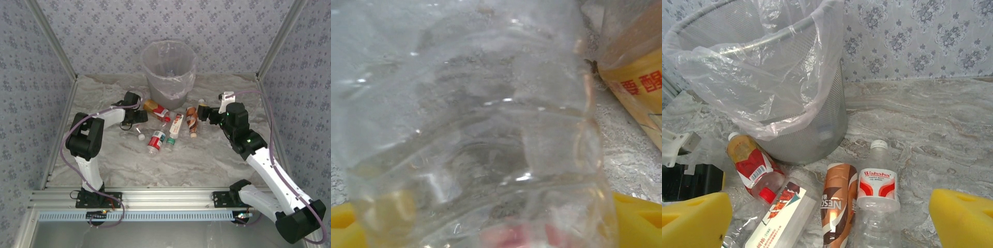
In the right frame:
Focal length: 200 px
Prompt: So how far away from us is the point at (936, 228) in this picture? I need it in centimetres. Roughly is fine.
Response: ~9 centimetres

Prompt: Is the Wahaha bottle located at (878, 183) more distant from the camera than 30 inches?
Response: No

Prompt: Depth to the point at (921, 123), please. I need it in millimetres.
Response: ~440 millimetres

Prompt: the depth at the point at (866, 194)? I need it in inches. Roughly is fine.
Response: ~12 inches

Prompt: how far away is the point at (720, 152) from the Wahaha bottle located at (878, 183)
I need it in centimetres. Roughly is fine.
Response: ~40 centimetres

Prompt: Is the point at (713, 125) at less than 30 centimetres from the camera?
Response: No

